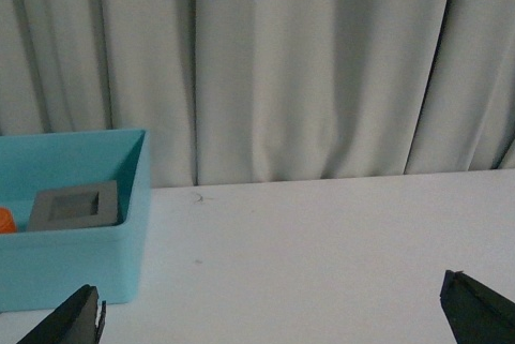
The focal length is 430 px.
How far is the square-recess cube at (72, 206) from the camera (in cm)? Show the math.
Real span ≈ 8.9 cm
Edges: (33, 210), (117, 202)
Apparent span = √((117 - 33)² + (210 - 202)²) = 84 px
Distance = focal length · real span / apparent span = 430 · 8.9 / 84 = 45.6 cm
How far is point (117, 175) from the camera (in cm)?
61.2
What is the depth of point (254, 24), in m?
0.511
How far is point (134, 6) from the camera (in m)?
0.505
